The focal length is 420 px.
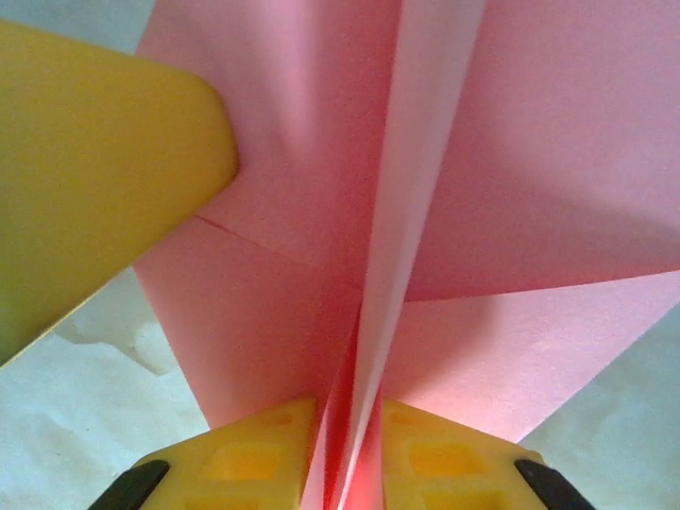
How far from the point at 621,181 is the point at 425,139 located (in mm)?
37

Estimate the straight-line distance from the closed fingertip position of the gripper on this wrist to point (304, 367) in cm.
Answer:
1.5

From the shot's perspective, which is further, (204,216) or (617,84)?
(204,216)

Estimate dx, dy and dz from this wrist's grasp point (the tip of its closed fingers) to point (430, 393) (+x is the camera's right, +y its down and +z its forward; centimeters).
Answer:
(2.0, -0.5, 0.0)

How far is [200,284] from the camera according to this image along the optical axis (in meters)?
0.101

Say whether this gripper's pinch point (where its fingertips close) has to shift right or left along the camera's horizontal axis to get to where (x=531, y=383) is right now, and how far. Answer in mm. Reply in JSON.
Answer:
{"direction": "right", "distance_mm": 40}

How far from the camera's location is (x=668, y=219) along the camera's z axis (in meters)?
0.077

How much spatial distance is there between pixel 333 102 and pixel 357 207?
0.022m

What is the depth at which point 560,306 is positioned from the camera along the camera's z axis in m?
0.084

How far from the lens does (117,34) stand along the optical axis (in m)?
0.092

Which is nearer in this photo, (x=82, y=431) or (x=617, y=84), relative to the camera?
(x=617, y=84)

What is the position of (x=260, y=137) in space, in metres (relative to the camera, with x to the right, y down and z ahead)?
(-0.017, -0.026, 0.090)

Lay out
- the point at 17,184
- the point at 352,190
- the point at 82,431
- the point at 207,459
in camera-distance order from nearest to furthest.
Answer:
the point at 17,184
the point at 207,459
the point at 352,190
the point at 82,431

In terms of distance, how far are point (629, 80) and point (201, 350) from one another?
10.7 centimetres

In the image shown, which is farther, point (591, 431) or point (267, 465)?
point (591, 431)

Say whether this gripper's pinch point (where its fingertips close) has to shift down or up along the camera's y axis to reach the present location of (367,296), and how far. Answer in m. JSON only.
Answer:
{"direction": "up", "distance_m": 0.027}

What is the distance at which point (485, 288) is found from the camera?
0.086m

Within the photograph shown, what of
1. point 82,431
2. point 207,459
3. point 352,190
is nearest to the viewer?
point 207,459

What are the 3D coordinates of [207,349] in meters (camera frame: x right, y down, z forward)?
(-0.033, 0.022, 0.105)

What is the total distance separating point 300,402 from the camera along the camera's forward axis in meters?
0.086

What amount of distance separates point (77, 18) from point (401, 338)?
0.102 meters

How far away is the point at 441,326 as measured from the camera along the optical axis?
0.294 ft

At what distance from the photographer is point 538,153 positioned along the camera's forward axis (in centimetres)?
7.8

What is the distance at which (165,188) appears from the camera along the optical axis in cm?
5.3

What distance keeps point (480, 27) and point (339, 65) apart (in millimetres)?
27

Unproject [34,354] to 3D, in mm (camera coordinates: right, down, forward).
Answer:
(-88, 27, 119)
